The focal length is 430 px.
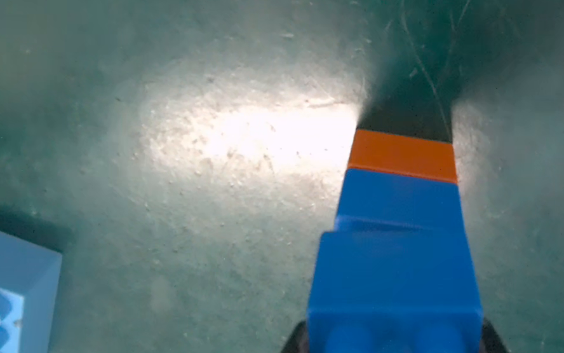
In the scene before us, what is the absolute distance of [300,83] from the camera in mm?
134

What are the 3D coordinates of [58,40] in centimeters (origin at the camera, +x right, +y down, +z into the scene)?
(-6.8, -4.1, 14.9)

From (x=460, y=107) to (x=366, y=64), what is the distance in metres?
0.032

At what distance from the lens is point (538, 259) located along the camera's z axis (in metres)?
0.145

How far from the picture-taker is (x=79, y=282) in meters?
0.209

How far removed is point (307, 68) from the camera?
13.0 centimetres

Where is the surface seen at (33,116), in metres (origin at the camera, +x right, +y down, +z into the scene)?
(-0.082, -0.021, 0.168)

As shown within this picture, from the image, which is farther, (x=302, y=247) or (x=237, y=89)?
(x=302, y=247)

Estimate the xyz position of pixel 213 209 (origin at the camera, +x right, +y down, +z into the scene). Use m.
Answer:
(-0.023, 0.010, 0.170)

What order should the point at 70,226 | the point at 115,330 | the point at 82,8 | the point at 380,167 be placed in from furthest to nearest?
1. the point at 115,330
2. the point at 70,226
3. the point at 82,8
4. the point at 380,167

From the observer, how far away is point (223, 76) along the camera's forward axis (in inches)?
5.49

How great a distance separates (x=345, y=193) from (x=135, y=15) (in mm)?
82

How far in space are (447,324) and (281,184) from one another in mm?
87

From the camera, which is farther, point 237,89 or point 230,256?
point 230,256

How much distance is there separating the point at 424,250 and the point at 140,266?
137 mm

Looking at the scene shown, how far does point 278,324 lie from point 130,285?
0.062 m

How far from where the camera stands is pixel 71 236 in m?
0.195

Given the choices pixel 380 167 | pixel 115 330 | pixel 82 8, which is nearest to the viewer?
pixel 380 167

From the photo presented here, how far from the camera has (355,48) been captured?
0.123 metres

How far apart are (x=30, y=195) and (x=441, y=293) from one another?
0.163 m

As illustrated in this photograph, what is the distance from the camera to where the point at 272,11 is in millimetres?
124

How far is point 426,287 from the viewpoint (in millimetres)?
81
